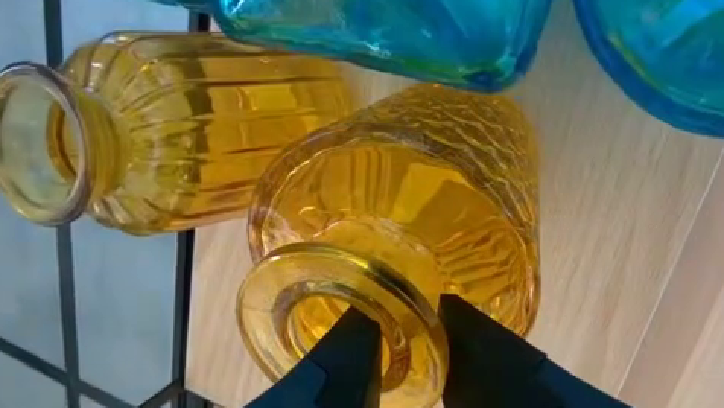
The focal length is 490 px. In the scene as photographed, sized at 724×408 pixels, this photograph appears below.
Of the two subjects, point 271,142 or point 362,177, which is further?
point 271,142

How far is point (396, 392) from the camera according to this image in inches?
3.70

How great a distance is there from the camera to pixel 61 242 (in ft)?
5.285

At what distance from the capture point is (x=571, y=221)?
0.571ft

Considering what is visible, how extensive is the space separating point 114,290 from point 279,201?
5.434 ft

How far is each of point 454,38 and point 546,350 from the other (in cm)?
14.2

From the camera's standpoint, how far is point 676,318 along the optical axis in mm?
206

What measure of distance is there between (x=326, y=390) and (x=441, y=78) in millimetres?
59

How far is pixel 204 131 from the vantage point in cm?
12.6

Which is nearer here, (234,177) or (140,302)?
(234,177)

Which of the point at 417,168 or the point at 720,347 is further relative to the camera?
the point at 720,347

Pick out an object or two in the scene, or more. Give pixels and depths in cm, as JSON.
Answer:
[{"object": "yellow vase", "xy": [394, 256], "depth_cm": 10.1}]

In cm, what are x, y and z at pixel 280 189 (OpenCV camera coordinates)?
(-2.0, -0.3, 11.8)

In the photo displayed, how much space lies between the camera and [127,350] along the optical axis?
1.599m

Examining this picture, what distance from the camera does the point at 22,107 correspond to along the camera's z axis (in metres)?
0.107

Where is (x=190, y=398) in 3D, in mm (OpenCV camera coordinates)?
(-98, 110, 273)

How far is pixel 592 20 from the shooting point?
8.4 cm

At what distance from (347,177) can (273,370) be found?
0.152 feet
